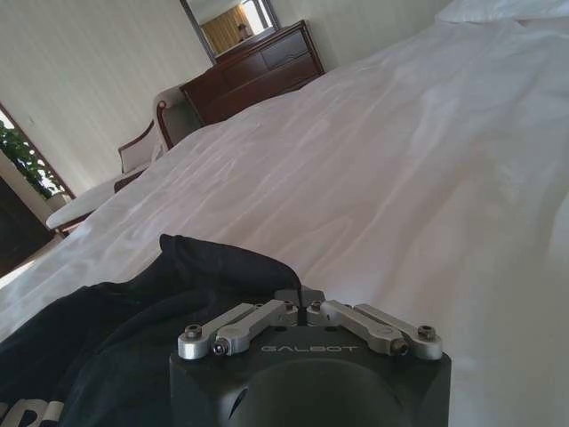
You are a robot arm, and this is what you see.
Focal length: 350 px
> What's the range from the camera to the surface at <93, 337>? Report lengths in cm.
33.9 cm
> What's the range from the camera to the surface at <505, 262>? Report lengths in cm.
22.0 cm
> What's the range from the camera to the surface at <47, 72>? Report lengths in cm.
338.6 cm
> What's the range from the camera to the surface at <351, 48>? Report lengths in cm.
299.4 cm
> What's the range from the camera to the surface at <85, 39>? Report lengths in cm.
320.6 cm
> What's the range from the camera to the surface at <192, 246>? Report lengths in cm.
32.3 cm
